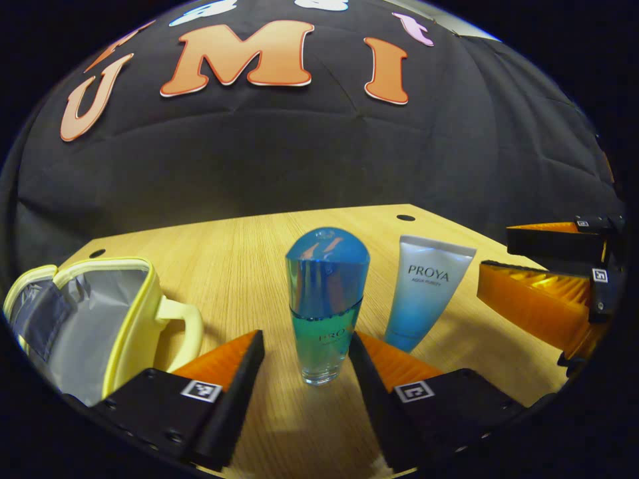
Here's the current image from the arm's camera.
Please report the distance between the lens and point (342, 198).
It's roughly 0.656 m from the lens.
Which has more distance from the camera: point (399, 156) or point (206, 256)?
The more distant is point (399, 156).
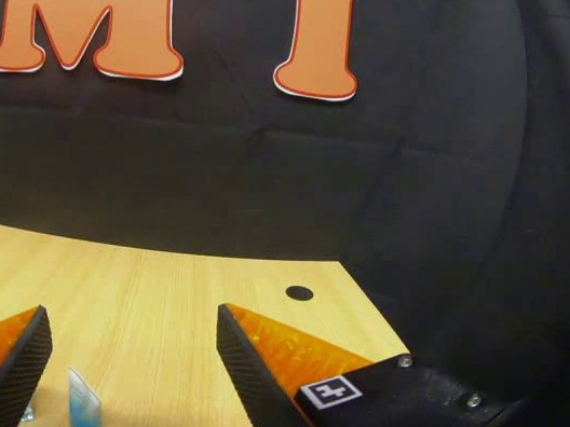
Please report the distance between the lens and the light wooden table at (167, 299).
It's roughly 0.523 m from the lens.
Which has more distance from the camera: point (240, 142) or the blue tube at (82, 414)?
The more distant is point (240, 142).
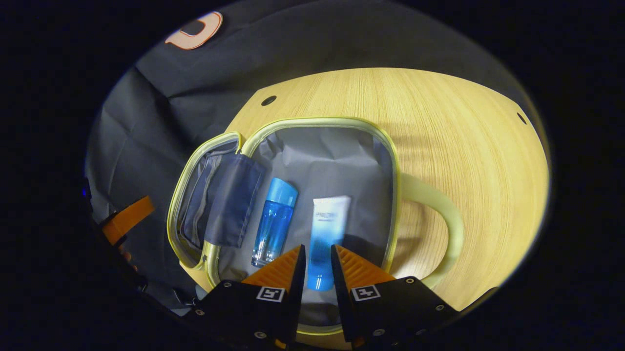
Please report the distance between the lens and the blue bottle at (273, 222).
It's roughly 0.192 m from the lens.
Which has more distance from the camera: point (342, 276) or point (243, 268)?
The more distant is point (243, 268).
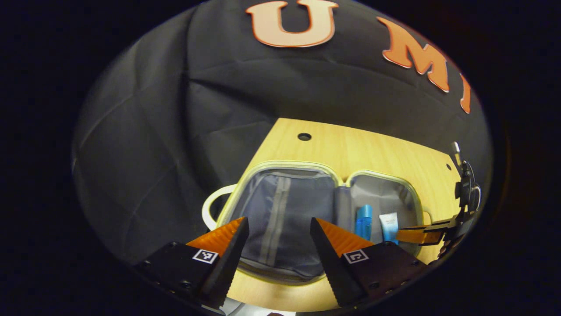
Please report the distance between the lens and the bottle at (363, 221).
It's roughly 0.275 m from the lens.
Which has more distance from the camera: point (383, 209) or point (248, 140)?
The more distant is point (248, 140).
